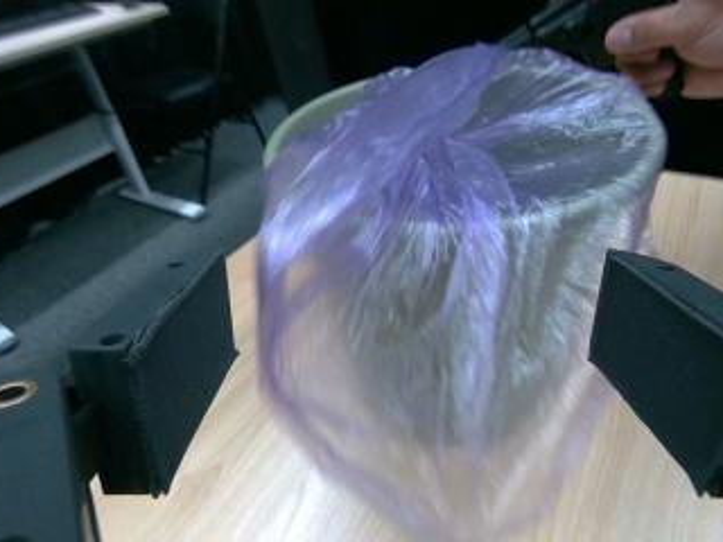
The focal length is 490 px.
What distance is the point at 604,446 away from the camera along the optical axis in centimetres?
32.3

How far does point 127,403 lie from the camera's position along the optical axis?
7.0cm

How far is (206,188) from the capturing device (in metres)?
2.118

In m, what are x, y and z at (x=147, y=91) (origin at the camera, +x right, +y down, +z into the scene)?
(-0.829, -0.699, 1.917)

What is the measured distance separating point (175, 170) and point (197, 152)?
7.27 inches

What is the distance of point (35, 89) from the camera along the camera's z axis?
177.5cm

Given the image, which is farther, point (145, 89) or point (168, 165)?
point (168, 165)

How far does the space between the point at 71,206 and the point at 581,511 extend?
7.513ft

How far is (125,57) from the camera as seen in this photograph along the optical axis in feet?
6.611

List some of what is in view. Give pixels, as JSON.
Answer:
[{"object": "bag", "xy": [437, 281]}]

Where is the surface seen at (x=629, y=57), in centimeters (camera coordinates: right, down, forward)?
(17.8, -14.2, 32.0)

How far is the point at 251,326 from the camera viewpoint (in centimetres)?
45.9

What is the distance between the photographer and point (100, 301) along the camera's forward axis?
5.230 feet

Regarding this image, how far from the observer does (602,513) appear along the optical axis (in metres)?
0.290

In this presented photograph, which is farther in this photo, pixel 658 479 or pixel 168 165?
pixel 168 165

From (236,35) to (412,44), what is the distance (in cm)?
115.2

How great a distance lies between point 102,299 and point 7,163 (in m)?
0.600

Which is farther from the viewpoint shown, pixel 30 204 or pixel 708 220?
pixel 30 204
